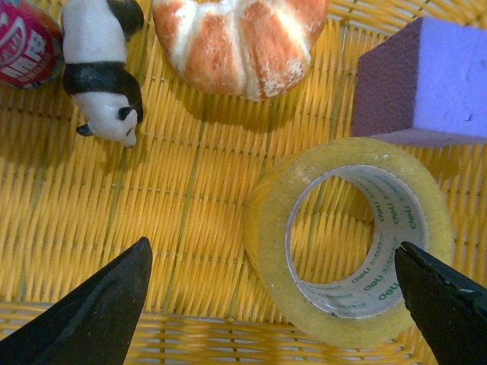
the tape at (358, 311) vertical misalignment, end effector frame: 7.0 centimetres down
forward end effector travel left to the tape: 3.0 centimetres
forward reach from the fingertips to the yellow basket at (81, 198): 8.1 centimetres
L/R of the yellow basket w.r.t. gripper: left
L/R of the tape w.r.t. gripper: right
